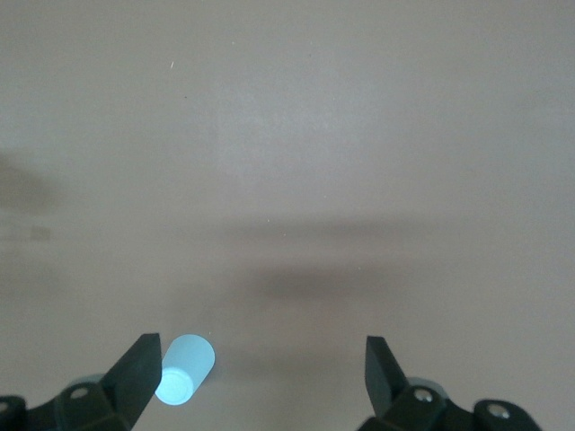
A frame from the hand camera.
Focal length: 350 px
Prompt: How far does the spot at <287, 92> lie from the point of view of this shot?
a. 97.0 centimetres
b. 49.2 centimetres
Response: b. 49.2 centimetres

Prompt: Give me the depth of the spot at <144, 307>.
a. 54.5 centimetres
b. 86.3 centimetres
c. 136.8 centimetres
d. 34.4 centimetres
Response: a. 54.5 centimetres

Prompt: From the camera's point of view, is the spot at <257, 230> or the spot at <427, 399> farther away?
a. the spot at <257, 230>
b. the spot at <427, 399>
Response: a. the spot at <257, 230>

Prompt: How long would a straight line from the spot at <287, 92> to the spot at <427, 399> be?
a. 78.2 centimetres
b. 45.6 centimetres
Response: b. 45.6 centimetres

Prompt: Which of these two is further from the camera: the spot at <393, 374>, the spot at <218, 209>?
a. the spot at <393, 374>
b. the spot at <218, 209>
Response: b. the spot at <218, 209>

